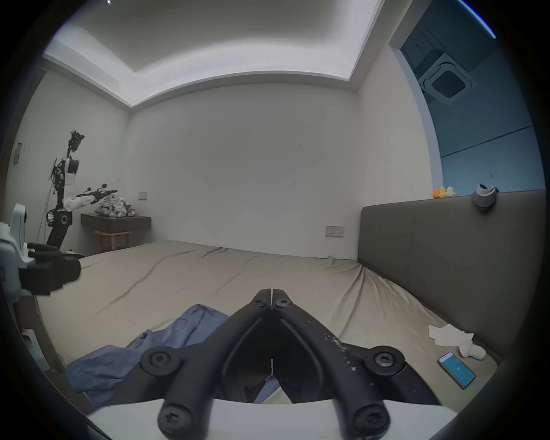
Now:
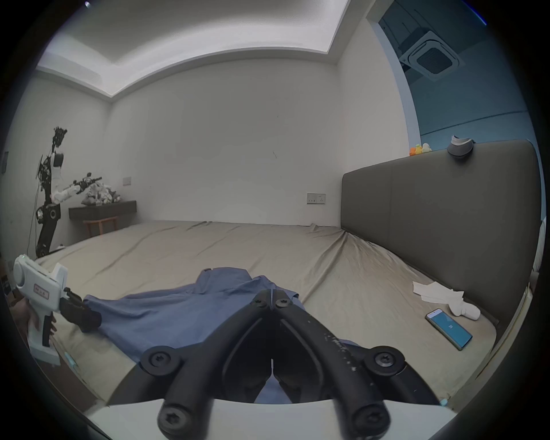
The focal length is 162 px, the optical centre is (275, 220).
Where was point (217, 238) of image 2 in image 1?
[235, 270]
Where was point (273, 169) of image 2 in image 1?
[293, 199]
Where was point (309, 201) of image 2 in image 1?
[328, 233]
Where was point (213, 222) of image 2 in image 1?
[229, 249]
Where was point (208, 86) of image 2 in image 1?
[230, 108]
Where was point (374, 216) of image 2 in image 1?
[393, 255]
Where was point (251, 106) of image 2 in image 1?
[273, 132]
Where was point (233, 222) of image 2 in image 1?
[250, 250]
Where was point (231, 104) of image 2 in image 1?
[253, 129]
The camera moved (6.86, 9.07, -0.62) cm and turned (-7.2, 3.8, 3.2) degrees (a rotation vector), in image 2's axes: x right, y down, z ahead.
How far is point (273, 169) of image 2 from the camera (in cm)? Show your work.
Same point in image 1: (293, 199)
Lens distortion: small
Corrected for the turn = (293, 199) rotated by (7.2, -3.8, -3.2) degrees = (281, 177)
Disparity in x = 281 - 273 = 8 px, too small to triangulate
Depth ≈ 141.9 cm
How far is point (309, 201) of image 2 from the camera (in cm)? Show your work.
Same point in image 1: (328, 233)
Lens distortion: small
Corrected for the turn = (328, 233) rotated by (7.2, -3.8, -3.2) degrees = (316, 210)
Disparity in y = 210 - 201 = 9 px, too small to triangulate
Depth ≈ 146.8 cm
